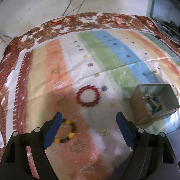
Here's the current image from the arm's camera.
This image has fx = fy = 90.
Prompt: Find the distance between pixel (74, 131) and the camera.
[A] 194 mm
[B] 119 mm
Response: A

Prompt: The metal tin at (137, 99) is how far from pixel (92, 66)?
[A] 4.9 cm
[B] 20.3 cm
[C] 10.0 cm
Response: B

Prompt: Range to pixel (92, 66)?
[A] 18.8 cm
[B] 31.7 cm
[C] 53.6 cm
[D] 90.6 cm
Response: B

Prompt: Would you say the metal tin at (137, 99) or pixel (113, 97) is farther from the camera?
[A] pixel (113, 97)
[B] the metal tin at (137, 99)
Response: A

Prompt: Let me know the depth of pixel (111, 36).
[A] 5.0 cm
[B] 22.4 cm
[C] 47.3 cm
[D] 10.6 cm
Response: C

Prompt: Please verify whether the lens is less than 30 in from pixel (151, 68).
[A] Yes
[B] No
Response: A

